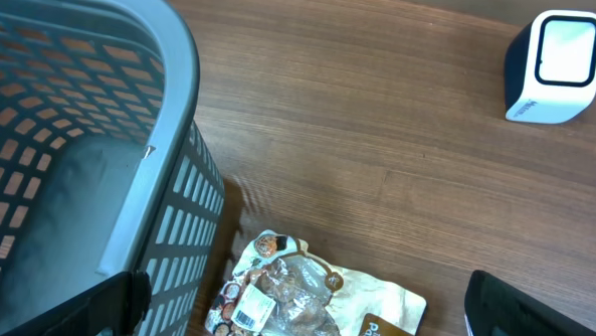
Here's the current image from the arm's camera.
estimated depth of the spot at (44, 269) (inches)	15.9
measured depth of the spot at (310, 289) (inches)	15.1
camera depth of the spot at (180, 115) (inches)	6.5
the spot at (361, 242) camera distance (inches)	16.5
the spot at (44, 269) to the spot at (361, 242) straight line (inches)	15.7
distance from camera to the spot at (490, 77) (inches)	18.8
